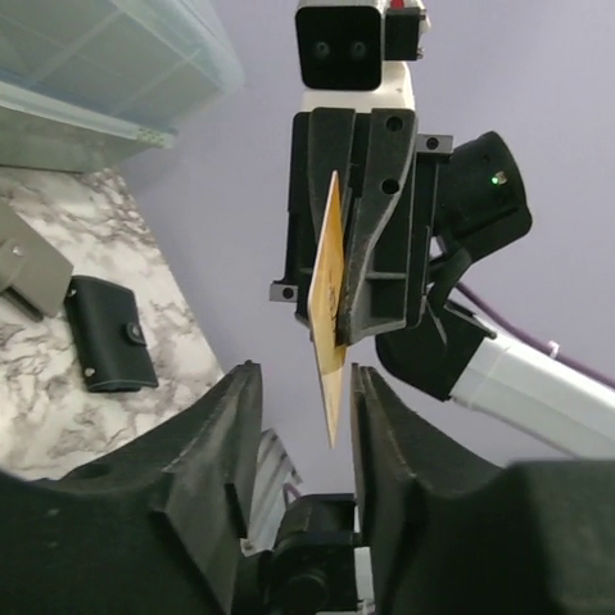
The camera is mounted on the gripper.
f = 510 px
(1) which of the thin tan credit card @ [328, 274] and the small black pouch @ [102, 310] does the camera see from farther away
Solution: The small black pouch is more distant.
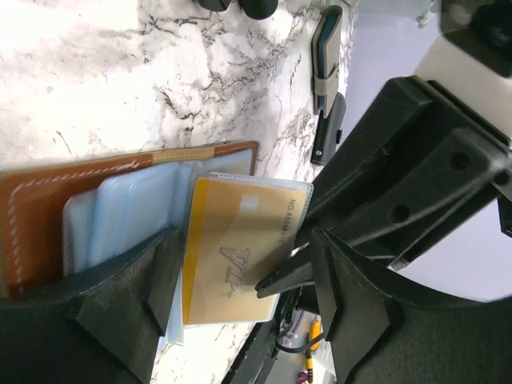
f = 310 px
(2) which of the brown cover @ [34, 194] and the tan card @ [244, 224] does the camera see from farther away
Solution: The tan card is more distant.
